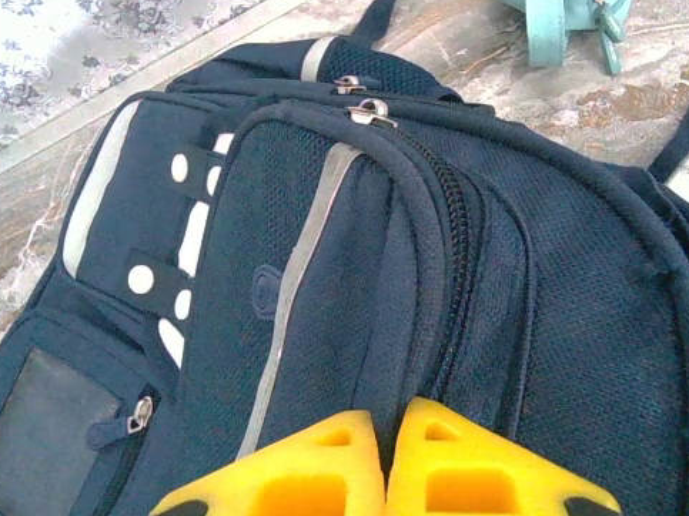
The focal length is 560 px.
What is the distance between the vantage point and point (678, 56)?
362mm

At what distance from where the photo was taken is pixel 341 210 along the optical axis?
123 mm

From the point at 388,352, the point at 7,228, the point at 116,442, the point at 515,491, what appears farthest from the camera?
the point at 7,228

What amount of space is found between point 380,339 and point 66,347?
0.270 m

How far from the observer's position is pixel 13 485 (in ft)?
1.015

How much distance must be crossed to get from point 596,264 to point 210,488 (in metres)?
0.087

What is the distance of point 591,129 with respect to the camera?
0.361 m

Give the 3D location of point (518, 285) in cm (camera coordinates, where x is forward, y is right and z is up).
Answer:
(11.4, 3.6, -0.6)

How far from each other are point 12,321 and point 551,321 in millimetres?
407

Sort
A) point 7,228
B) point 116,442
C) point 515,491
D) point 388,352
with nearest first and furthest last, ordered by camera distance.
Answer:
point 515,491
point 388,352
point 116,442
point 7,228

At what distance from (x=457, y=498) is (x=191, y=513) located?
3.3 centimetres

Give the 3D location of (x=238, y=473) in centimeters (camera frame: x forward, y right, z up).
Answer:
(7.1, -1.3, -2.7)

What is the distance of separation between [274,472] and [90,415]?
0.863 feet

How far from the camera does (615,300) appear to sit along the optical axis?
112mm

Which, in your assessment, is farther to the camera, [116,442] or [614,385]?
[116,442]

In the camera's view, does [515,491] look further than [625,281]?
No

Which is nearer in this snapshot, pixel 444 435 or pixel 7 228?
pixel 444 435

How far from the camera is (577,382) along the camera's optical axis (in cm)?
10.9

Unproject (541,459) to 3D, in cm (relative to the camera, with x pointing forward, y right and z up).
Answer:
(7.1, 2.5, -2.6)

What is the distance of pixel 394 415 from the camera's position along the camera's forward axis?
85mm

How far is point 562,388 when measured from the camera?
0.359ft

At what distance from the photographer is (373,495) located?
65 mm
